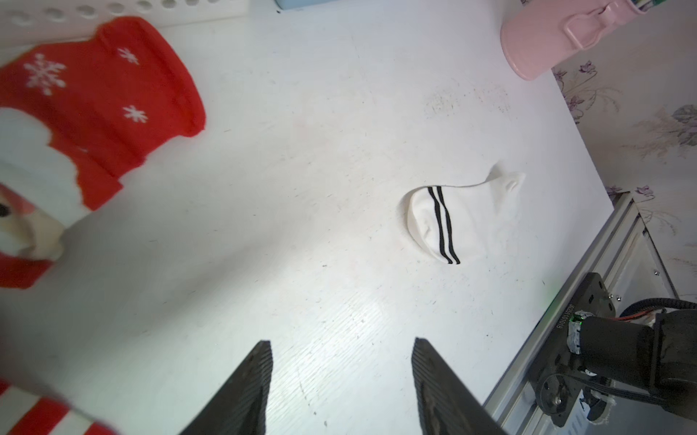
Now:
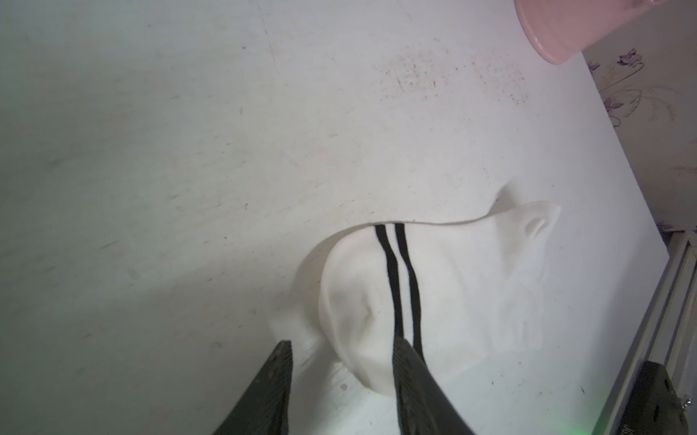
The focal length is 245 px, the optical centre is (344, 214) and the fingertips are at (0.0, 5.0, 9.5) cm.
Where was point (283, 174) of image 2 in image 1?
[385, 163]
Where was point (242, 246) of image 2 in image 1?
[373, 196]
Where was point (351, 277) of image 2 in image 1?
[419, 211]
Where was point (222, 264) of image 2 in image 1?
[367, 204]
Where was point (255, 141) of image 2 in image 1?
[372, 148]
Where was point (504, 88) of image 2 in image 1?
[494, 103]
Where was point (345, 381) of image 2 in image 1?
[419, 259]
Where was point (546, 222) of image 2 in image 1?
[517, 183]
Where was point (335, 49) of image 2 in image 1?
[401, 95]
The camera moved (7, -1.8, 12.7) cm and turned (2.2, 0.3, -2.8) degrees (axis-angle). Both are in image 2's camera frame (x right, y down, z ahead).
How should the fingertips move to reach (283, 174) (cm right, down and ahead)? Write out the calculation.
Same point in image 1: (385, 163)
Lens distortion: small
Without the rotation = (385, 163) rotated by (-2.2, -0.3, 2.8) degrees = (386, 175)
Disparity in x = 386 - 283 = 103 px
Pixels from centre = 386 - 344 = 42 px
Depth = (focal length × move right - pixels from centre × move ahead) / disparity = (245 × 7 - 42 × 12.7) / 103 = (1715 - 533.4) / 103 = 1181.6 / 103 = 11.5 cm
Right of the camera = (x - centre x) × depth / focal length = (283 - 344) × 11.5 / 245 = -2.9 cm
Down from the camera = (y - centre y) × depth / focal length = (174 - 214) × 11.5 / 245 = -1.9 cm
Offset = (right, down, depth) - fingertips = (-2.9, -1.9, 11.5) - (0.0, 5.0, 9.5) = (-2.9, -6.9, 2.0) cm
Would closing now pinch that exact spot? no
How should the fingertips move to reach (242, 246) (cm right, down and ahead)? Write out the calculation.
Same point in image 1: (373, 196)
Lens distortion: small
Without the rotation = (373, 196) rotated by (-2.2, -0.3, 2.8) degrees = (372, 207)
Disparity in x = 372 - 242 = 130 px
Pixels from centre = 372 - 344 = 28 px
Depth = (focal length × move right - pixels from centre × move ahead) / disparity = (245 × 7 - 28 × 12.7) / 130 = (1715 - 355.6) / 130 = 1359.4 / 130 = 10.5 cm
Right of the camera = (x - centre x) × depth / focal length = (242 - 344) × 10.5 / 245 = -4.4 cm
Down from the camera = (y - centre y) × depth / focal length = (246 - 214) × 10.5 / 245 = 1.4 cm
Offset = (right, down, depth) - fingertips = (-4.4, 1.4, 10.5) - (0.0, 5.0, 9.5) = (-4.4, -3.6, 1.0) cm
Would closing now pinch that exact spot? no
